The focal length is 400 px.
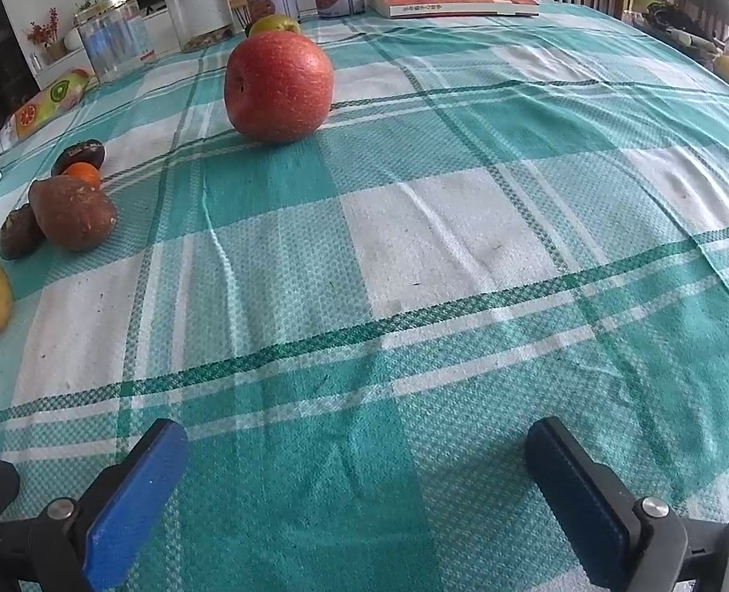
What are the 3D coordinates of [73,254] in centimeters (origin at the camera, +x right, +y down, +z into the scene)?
(-16.8, -2.5, 18.8)

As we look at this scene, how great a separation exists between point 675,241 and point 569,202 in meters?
0.059

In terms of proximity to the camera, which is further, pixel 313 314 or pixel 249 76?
pixel 249 76

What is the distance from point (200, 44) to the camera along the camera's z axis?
0.420 metres

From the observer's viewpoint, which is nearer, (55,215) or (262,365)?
(262,365)

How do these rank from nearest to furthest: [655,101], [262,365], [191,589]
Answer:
[191,589], [262,365], [655,101]

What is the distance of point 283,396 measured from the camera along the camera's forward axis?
4.87 inches

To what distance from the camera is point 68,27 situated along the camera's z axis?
175.5 centimetres

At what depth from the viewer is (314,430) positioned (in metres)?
0.117

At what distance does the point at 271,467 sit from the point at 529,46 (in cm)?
39.7

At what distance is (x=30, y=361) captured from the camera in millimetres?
144

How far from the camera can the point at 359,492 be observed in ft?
0.339

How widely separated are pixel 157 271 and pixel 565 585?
197 millimetres

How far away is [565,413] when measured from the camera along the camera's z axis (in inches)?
4.34

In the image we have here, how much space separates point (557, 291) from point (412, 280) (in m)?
0.057

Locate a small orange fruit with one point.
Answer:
(81,172)

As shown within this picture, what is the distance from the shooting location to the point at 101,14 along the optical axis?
333 millimetres

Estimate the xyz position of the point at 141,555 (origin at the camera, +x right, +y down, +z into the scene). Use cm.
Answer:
(-6.9, 8.0, 9.1)
